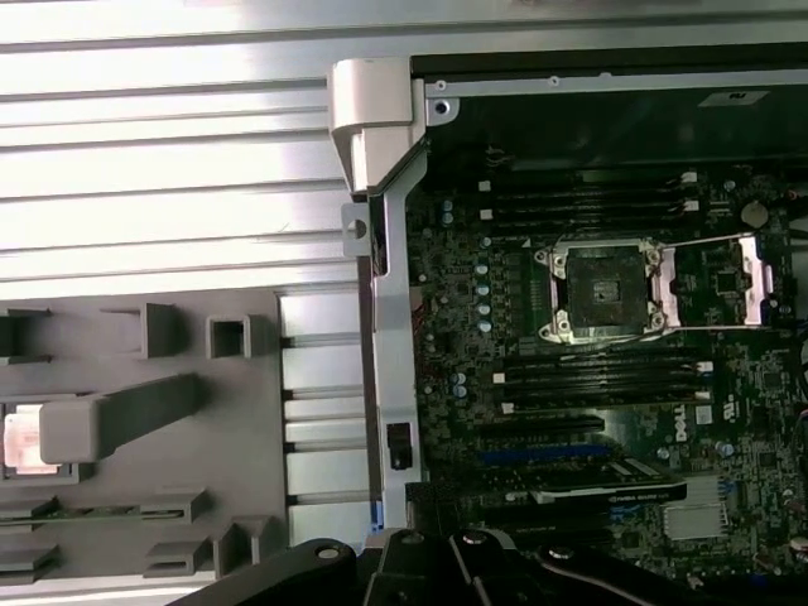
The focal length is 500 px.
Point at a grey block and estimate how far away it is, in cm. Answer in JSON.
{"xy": [82, 429], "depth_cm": 23.3}
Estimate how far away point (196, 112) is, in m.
0.39
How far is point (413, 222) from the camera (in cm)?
36.5
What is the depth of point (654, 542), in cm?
36.2
